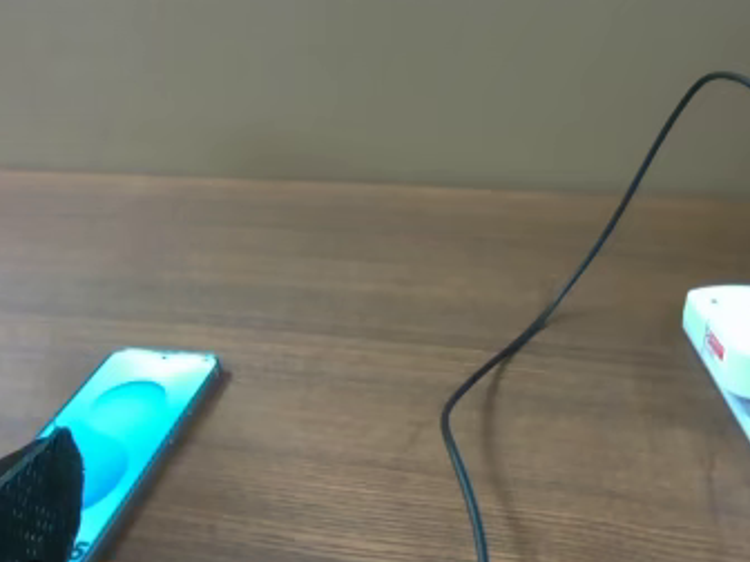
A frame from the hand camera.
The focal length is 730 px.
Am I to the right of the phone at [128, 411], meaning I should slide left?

yes

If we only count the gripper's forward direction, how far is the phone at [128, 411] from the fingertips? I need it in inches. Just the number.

8.8

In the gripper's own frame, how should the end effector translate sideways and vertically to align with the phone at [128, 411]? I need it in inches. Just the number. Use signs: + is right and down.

[-6.2, 7.0]

